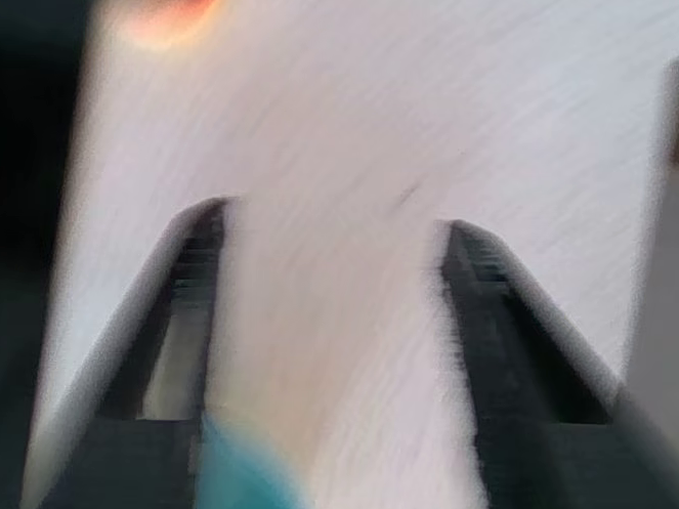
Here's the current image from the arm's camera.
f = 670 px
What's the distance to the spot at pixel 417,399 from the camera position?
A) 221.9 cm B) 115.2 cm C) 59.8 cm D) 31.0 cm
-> D
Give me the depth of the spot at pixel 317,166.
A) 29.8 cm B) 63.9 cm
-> A
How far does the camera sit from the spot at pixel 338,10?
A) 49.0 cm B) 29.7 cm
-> B
